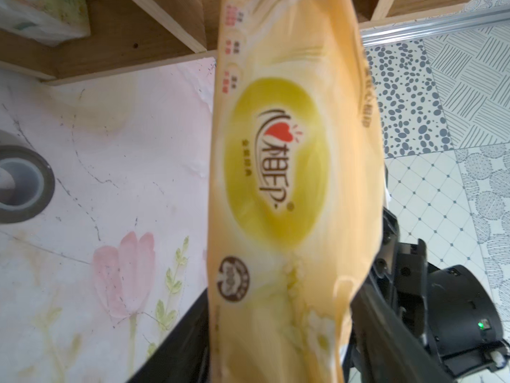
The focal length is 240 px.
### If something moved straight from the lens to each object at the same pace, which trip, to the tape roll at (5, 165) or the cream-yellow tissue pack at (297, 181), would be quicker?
the cream-yellow tissue pack

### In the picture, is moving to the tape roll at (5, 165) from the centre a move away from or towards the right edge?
away from

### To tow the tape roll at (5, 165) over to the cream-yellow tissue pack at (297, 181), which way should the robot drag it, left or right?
right

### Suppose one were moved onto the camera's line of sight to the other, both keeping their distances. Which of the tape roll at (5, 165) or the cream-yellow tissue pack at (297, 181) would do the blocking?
the cream-yellow tissue pack

